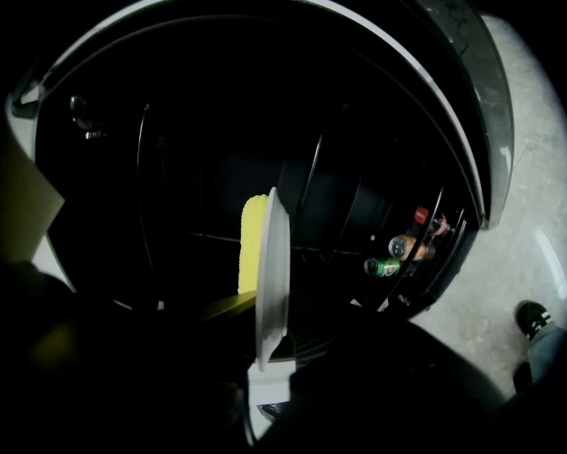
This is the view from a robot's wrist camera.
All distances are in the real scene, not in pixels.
**For the log: distance between pixel (289, 191) and pixel (252, 168)?**
Somewhere around 11.5cm.

**How much depth separates pixel (259, 175) from pixel (305, 260)?**
by 5.5cm

**distance from camera to pixel (360, 182)?**
That's 34.9cm.

**Is pixel (252, 168) in front of pixel (366, 201), as seen from the camera? Write 1 for yes and 0 for no.**
1

**Can you tell how far pixel (289, 191) is from the camera?**
Depth: 35.7cm.

**Tell me the distance from the viewpoint to pixel (298, 195).**
Maybe 36.3cm.

